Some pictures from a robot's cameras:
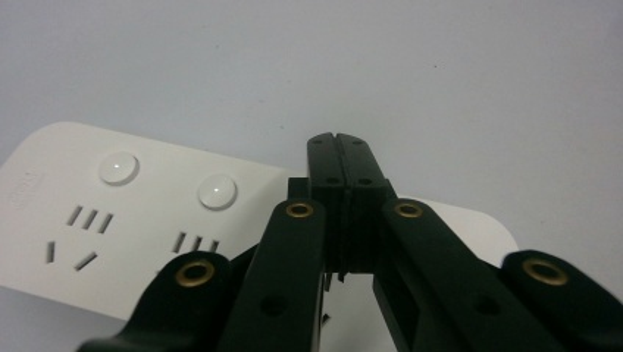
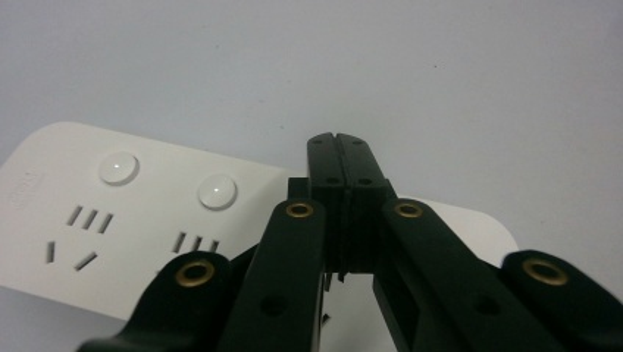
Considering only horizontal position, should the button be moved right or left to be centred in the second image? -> Right
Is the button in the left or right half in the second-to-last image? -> Left
